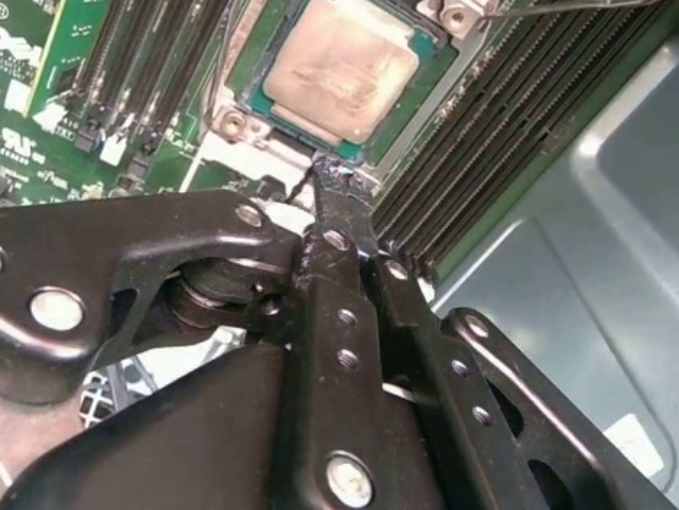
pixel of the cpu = (x=338, y=68)
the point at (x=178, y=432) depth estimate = 6.4 cm.
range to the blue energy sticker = Blue energy sticker not found.
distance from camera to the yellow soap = Not in view.
